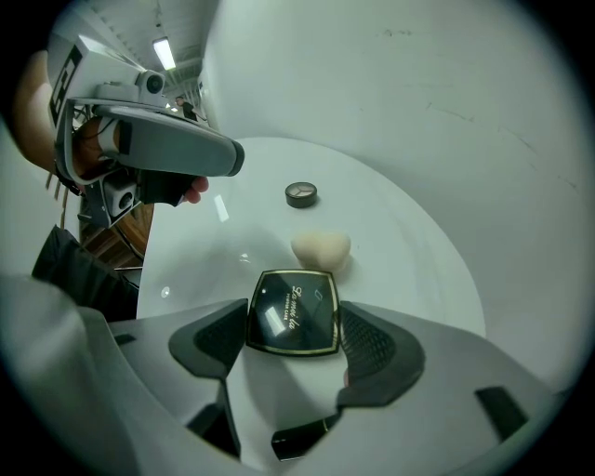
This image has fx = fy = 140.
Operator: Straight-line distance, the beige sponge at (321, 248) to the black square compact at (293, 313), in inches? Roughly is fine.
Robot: distance from the beige sponge at (321, 248) to the black square compact at (293, 313) is roughly 2 inches
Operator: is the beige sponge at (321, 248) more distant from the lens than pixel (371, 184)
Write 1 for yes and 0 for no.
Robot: 0
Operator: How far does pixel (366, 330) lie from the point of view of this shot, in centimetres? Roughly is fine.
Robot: In camera coordinates, pixel (366, 330) has a depth of 6 centimetres.
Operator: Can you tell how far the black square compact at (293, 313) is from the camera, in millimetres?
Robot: From the viewpoint of this photo, the black square compact at (293, 313) is 85 millimetres away.
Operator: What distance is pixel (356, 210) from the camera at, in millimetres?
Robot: The camera sees pixel (356, 210) at a depth of 202 millimetres.
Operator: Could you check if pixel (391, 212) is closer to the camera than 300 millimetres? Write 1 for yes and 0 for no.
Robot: 1
